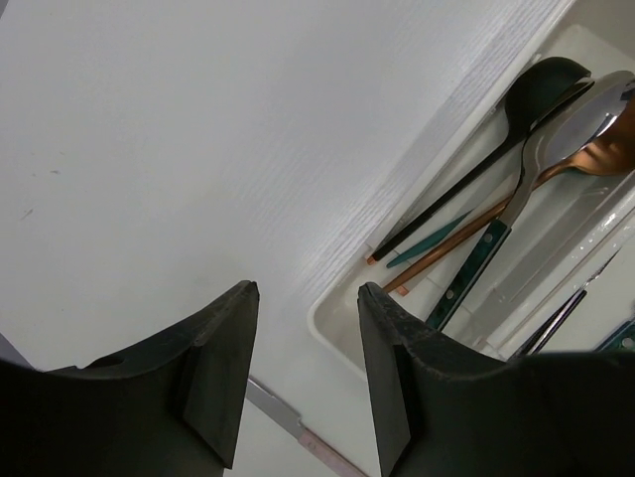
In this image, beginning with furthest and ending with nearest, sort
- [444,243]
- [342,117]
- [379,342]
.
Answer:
[342,117]
[444,243]
[379,342]

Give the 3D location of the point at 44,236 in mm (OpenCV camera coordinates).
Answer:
(-270, -8, 375)

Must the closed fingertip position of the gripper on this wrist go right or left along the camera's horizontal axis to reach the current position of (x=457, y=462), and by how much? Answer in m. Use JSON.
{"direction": "right", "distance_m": 0.025}

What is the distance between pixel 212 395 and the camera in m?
0.094

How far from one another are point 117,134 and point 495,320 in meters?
0.339

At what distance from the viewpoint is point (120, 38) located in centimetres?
33.5

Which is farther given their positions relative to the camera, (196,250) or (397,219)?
(196,250)

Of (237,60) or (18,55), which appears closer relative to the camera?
(237,60)

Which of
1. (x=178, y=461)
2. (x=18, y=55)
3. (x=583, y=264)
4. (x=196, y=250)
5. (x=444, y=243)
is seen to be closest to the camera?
(x=178, y=461)

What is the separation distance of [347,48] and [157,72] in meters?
0.165

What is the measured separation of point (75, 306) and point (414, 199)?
0.338 m

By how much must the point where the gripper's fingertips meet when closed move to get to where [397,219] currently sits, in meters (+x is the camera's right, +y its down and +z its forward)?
(0.051, -0.031, 0.079)

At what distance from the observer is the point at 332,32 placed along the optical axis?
28.9cm

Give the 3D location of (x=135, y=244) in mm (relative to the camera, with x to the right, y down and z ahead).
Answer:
(-167, 1, 349)

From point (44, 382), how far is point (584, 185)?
29.7cm

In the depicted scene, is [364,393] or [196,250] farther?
[196,250]

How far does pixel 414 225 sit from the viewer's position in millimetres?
273

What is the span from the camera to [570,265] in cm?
20.7

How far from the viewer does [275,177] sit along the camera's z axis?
30.9cm

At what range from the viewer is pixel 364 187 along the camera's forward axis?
29.2 cm

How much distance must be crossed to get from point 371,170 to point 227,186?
0.119 metres

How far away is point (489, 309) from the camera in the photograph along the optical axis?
25.7cm

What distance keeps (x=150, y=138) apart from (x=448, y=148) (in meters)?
0.253

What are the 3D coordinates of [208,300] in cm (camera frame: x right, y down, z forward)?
(-9.6, 4.9, 33.5)

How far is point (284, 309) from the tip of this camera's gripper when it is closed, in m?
0.174

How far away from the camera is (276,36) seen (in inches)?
11.80

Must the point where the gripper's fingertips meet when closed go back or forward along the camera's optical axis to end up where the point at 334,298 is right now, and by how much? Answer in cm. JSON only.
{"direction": "forward", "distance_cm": 12.9}
